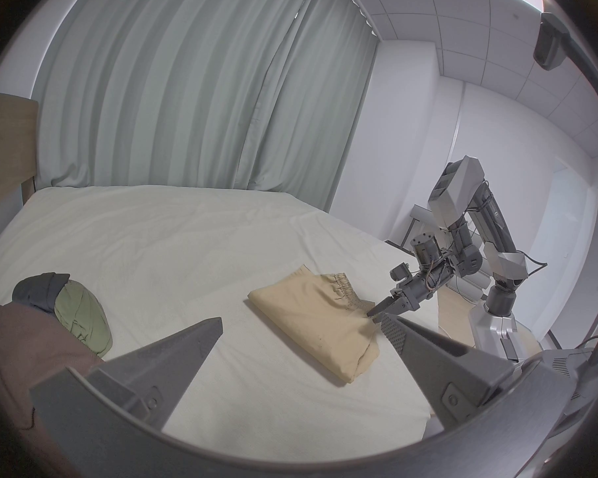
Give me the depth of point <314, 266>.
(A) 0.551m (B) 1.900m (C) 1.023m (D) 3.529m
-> A
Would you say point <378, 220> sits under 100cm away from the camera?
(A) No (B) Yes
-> A
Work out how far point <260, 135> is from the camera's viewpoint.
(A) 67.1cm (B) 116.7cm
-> B
